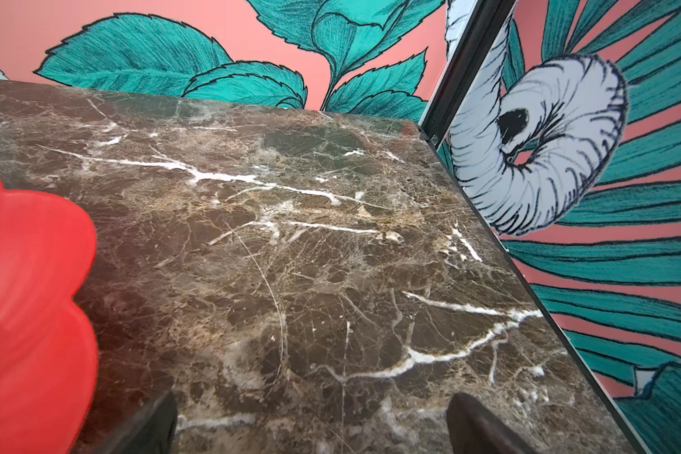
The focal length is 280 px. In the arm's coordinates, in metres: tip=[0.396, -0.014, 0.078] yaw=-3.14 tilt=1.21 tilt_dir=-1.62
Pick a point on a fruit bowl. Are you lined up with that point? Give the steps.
Fruit bowl: pixel (9, 244)
Going straight down, the gripper lands at: (289, 442)
Error right in the image ~ -0.165 m
Error up in the image ~ 0.080 m
Image right, in the arm's axes = (cos(yaw), sin(yaw)) = (cos(-3.14), sin(-3.14)) = (-1.000, -0.002)
Image up, in the arm's axes = (-sin(yaw), cos(yaw)) = (0.002, -1.000)
Move = error right * image right + error up * image up = -0.165 * (-1.000, -0.002) + 0.080 * (0.002, -1.000) = (0.165, -0.080) m
Goal = tip + move = (0.396, -0.014) + (0.165, -0.080) = (0.561, -0.094) m
Distance to move = sqrt(0.165**2 + (-0.080)**2) = 0.183 m
Lined up (within 0.02 m)? 0.183 >= 0.02, so no
